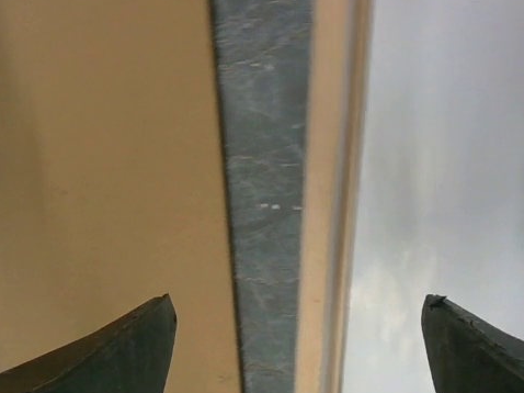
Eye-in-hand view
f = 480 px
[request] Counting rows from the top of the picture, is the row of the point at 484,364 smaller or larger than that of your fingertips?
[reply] larger
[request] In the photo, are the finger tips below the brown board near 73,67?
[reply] yes
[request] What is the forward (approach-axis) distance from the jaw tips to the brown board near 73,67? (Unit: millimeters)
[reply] 212 mm
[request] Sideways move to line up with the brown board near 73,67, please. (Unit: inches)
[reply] 5.9 in to the left
